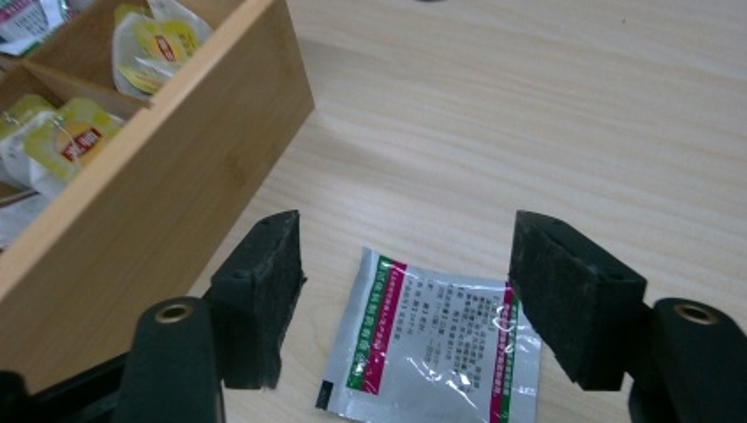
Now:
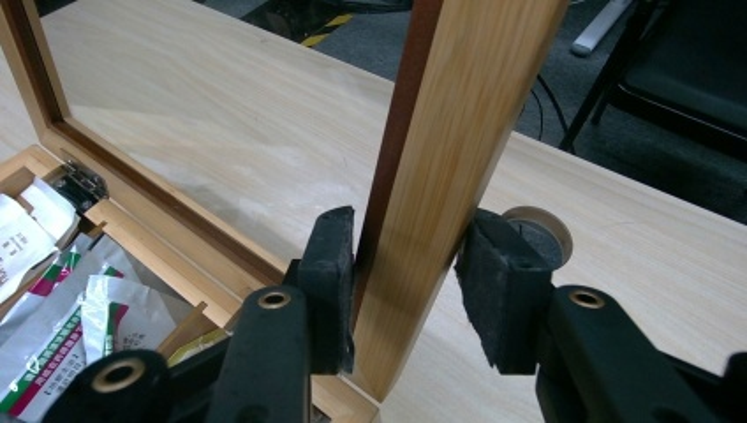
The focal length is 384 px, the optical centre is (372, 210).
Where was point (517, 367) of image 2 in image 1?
on the gripper
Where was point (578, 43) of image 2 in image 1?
out of view
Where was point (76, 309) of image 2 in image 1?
out of view
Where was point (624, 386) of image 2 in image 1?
on the gripper
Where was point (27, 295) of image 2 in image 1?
out of view
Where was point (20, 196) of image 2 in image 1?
out of view
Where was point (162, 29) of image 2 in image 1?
out of view
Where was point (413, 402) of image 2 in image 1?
[339, 90]
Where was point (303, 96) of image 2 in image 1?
out of view
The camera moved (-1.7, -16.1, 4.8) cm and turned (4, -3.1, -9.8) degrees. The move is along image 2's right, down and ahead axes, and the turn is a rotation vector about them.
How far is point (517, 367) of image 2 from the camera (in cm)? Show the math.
In image 1: it moves with the camera, so can't triangulate
Depth ≈ 7.7 cm
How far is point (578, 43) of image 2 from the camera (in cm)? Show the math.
In image 1: out of view, so can't triangulate
Depth ≈ 135.5 cm
